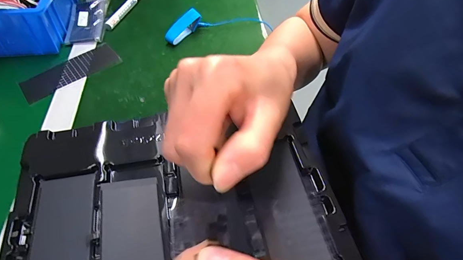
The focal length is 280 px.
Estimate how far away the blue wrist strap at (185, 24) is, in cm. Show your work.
Opposite edges: (167, 42), (199, 13)
Physical size ≈ 7.4 cm
Apparent size = sqrt((199 - 167)^2 + (42 - 13)^2) = 43 px
Depth = focal length * physical size / apparent size = 280 * 7.4 / 43 = 48.2 cm
